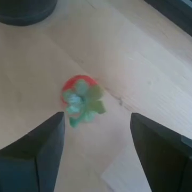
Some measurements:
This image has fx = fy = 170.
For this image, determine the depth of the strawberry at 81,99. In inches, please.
4.8 inches.
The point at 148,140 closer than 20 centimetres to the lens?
Yes.
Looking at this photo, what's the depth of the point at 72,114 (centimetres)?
12.0 centimetres.
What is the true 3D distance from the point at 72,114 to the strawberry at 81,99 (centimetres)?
1.3 centimetres.
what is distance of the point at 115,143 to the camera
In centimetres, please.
12.0 centimetres.
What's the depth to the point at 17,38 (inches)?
5.3 inches.
